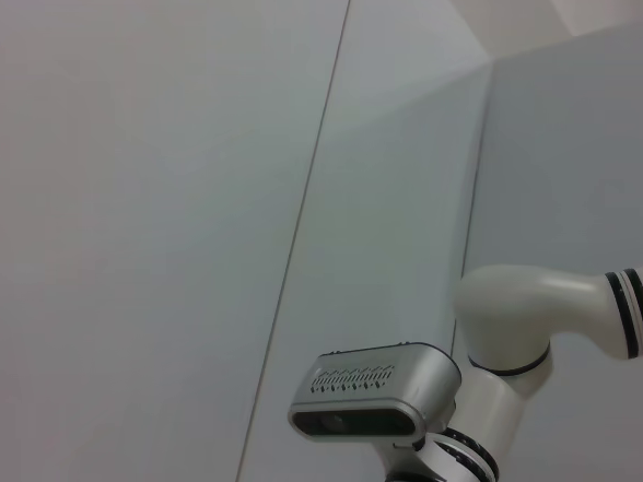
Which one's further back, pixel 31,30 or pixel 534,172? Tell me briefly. Probably pixel 534,172.
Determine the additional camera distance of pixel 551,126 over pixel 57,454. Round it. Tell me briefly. 53 cm.
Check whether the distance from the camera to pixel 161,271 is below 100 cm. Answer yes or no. Yes.
